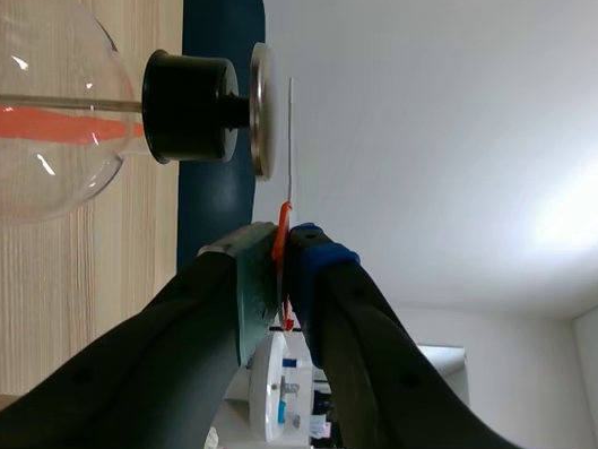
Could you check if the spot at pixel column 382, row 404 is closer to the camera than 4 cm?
nope
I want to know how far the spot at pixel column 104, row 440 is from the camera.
The depth is 5.6 cm.
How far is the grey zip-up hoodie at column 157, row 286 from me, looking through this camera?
There isn't a grey zip-up hoodie in this view.
